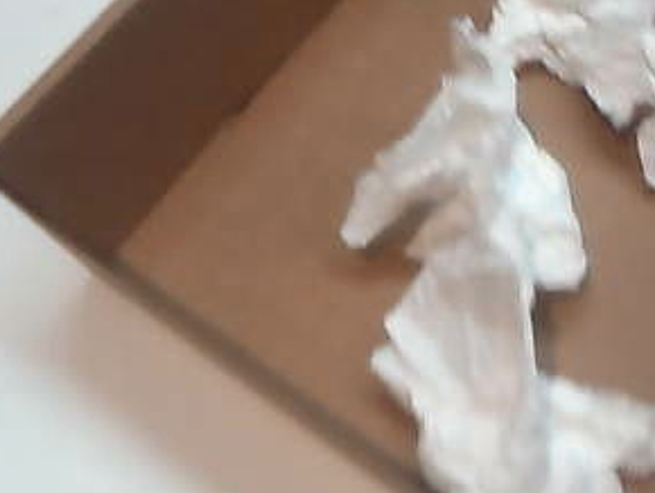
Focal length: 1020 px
the spot at (333, 295) depth (from camera) (m):
0.298
the spot at (114, 7) depth estimate (m):
0.295
the spot at (127, 75) depth estimate (m):
0.302
real distance the spot at (376, 310) to the spot at (333, 295) (m):
0.015
the spot at (590, 331) or the spot at (141, 279) nearer camera:
spot at (590, 331)
sensor-to-spot at (376, 310) distance (m):
0.290
depth of the spot at (267, 263) (m):
0.311
distance the spot at (141, 279) to the spot at (114, 7) (m):
0.079
